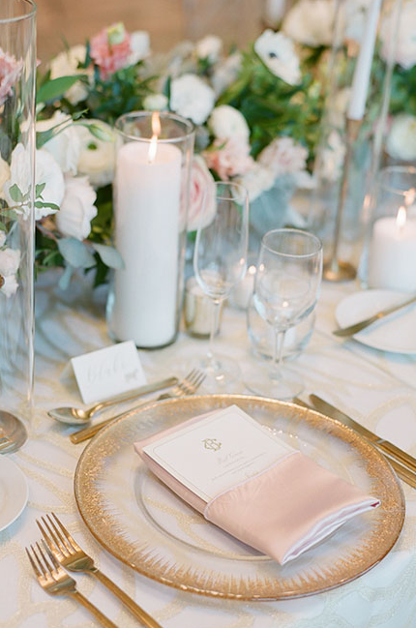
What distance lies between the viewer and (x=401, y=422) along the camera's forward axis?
1.15 metres

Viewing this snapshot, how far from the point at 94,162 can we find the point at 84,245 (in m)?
0.12

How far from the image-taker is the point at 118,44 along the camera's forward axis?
1.39m

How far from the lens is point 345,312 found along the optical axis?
4.62 feet

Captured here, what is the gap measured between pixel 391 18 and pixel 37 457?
3.06 feet

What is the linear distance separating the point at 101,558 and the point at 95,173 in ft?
2.01

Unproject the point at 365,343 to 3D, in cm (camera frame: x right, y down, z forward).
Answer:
(24, 5, 132)

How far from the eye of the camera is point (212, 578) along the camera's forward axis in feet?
2.74

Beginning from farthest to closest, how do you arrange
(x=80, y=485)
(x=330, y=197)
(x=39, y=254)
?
(x=330, y=197), (x=39, y=254), (x=80, y=485)

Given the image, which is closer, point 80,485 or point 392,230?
point 80,485

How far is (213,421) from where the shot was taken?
1.03m

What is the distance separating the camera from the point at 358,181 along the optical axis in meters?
1.56

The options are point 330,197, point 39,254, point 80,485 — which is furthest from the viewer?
point 330,197

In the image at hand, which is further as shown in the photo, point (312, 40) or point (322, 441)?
point (312, 40)

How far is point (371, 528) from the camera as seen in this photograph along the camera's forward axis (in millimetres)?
912

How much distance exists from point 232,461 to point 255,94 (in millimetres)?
826

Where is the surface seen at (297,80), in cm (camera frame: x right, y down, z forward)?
(16, -43, 160)

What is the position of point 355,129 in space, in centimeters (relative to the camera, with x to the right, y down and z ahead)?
(26, -32, 152)

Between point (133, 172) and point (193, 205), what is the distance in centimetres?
12

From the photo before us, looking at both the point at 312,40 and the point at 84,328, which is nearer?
the point at 84,328

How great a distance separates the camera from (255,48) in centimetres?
157

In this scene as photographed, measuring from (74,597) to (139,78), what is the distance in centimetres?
96

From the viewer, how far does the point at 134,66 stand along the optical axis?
1.44 m
